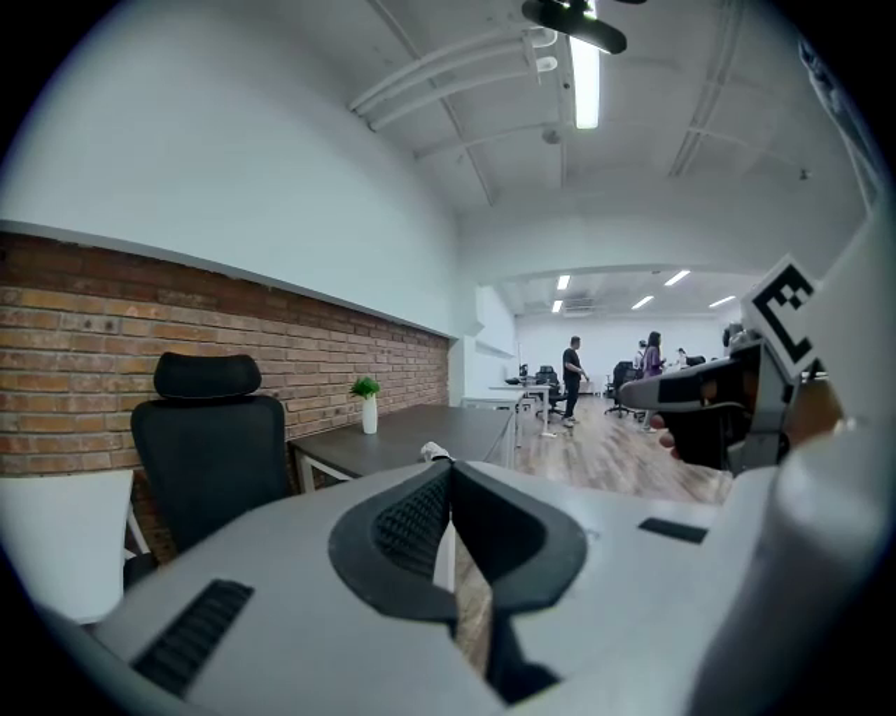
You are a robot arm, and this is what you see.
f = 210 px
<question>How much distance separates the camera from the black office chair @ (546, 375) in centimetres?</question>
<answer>399.7 cm</answer>
